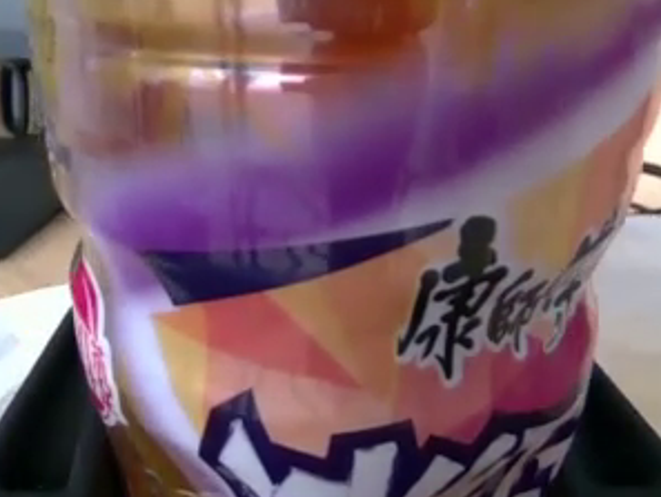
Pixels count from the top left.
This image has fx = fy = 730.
How far from the camera would you say the spot at (16, 351) is in cm? Tell me briefly.
From the lens, the spot at (16, 351) is about 17.0cm away.
What is the distance between the camera and the spot at (432, 270) in cm? Tell me briefly.
The distance from the camera to the spot at (432, 270) is 6.2cm.
How far is it from the spot at (16, 351) over to the spot at (642, 482) in cm? Tell me briefly.
The spot at (642, 482) lies at a distance from the spot at (16, 351) of about 14.0cm.
Checking: how far is the spot at (437, 404) from my camera right now in cm? Tell me briefly.
Looking through the camera, the spot at (437, 404) is about 6.8cm away.
